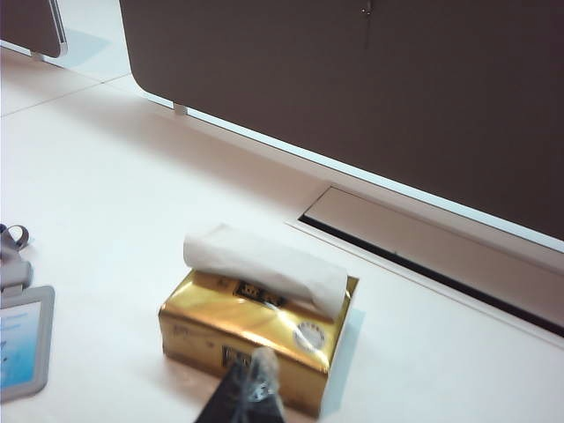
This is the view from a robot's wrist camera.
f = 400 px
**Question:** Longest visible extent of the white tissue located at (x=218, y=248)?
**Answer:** 13.1 cm

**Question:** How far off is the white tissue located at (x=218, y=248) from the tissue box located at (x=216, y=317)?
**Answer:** 5.1 cm

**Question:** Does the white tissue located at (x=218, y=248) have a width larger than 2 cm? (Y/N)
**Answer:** Y

